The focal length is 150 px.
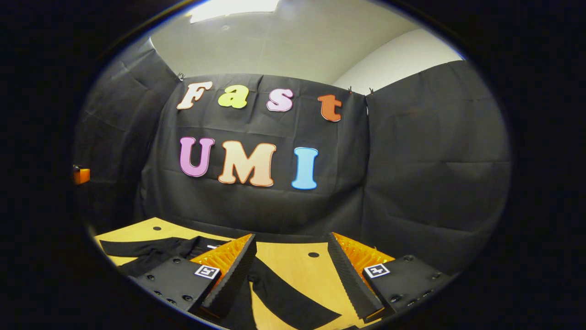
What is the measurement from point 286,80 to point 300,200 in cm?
111.1

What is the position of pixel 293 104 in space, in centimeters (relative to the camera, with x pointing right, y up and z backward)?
(3.0, 64.2, -102.2)

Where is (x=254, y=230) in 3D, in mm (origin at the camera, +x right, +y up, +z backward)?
(-236, -387, -931)

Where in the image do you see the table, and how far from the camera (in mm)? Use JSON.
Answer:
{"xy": [293, 266], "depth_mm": 525}

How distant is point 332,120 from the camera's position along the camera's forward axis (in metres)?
1.032

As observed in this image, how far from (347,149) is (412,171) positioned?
49.9cm

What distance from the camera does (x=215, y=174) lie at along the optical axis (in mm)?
911

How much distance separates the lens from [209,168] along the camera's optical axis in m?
0.906

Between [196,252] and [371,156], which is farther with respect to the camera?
[371,156]

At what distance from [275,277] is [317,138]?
95.8 cm

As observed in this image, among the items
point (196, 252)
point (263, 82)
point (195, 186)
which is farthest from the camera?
point (263, 82)

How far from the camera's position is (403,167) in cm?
72.6

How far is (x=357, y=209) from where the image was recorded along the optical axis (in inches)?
39.19

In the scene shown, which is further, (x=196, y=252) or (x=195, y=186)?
(x=195, y=186)

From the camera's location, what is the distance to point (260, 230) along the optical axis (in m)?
0.937

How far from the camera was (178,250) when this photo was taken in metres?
0.426

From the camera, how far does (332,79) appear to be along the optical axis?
228.2 cm

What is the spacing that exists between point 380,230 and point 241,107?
1377mm
